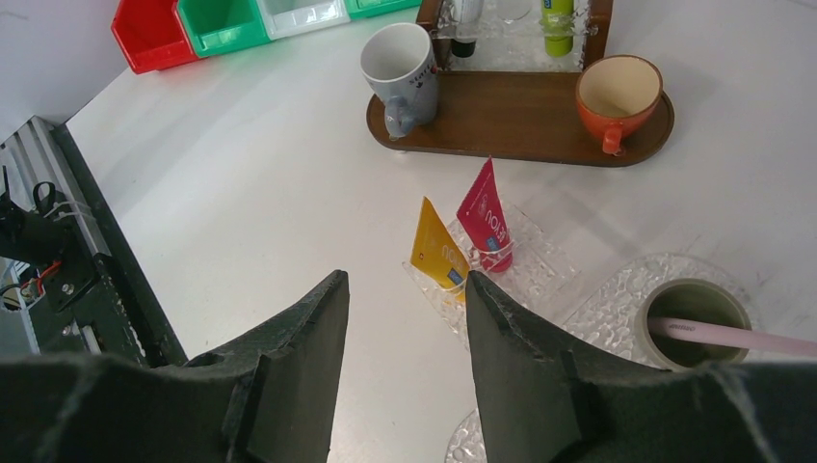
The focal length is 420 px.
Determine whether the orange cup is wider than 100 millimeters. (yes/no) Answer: no
